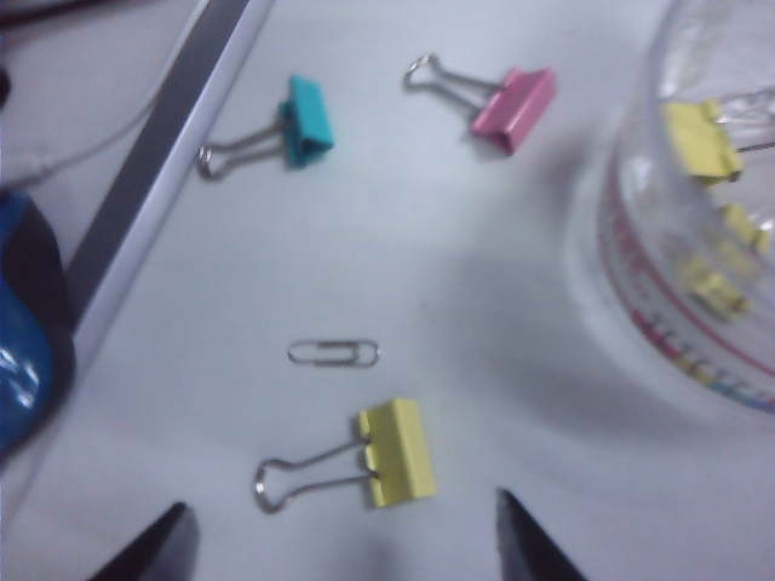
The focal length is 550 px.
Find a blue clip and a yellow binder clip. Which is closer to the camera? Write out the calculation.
Blue clip: at (303, 120), depth ≈ 17.7 cm
Yellow binder clip: at (400, 472), depth ≈ 14.1 cm
Compare the depths: 14.1 < 17.7
Answer: yellow binder clip
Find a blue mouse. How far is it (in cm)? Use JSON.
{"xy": [36, 320], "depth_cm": 15.4}
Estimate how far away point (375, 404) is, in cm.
15.6
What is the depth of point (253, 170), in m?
0.19
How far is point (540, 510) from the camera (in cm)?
14.0
